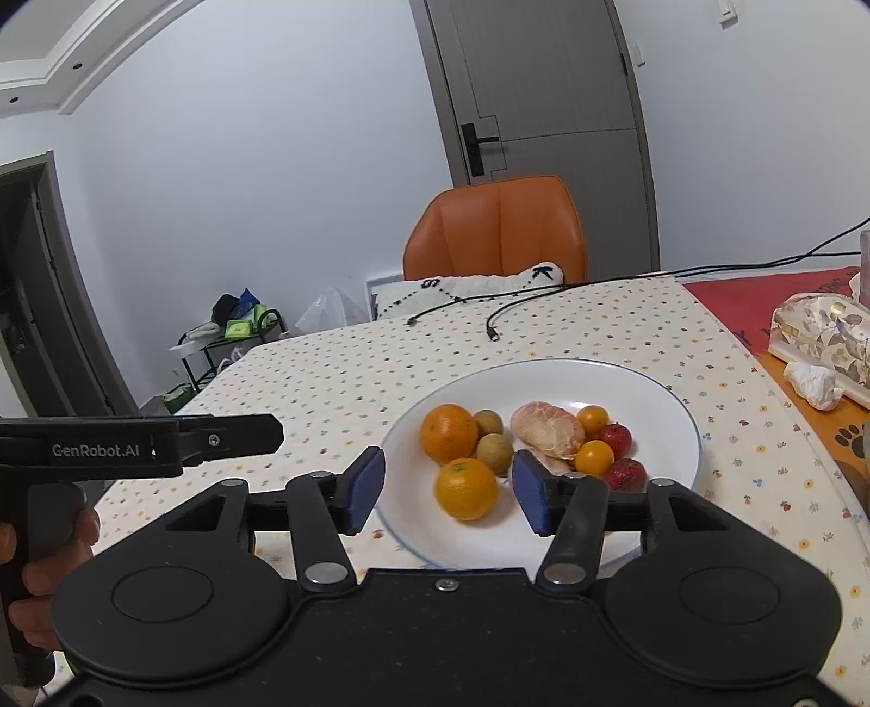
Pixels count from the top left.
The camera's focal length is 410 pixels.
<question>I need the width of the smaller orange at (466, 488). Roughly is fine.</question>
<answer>4 centimetres</answer>
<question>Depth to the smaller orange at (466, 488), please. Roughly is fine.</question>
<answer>23 centimetres</answer>
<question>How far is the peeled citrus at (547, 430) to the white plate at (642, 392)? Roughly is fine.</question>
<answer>8 centimetres</answer>
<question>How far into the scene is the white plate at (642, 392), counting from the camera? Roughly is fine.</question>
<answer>27 centimetres</answer>
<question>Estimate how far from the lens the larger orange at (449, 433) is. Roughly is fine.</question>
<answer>27 centimetres</answer>
